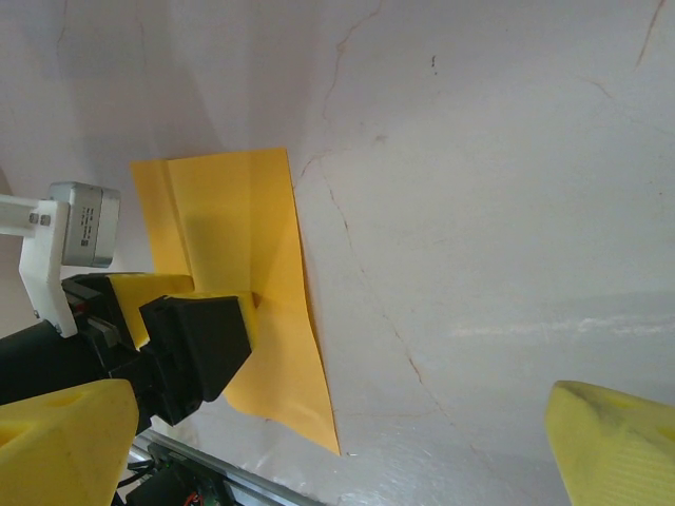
Prompt: Along the gripper's pointing direction, how far is the fingertip plane from the paper located at <222, 218>? Give it in cm. No need to be exact.
Response: 18

Prompt: L/R offset to the paper located at <222, 218> from the tips? Give it in cm. No need to be exact. Use signs: + is right.
Response: -8

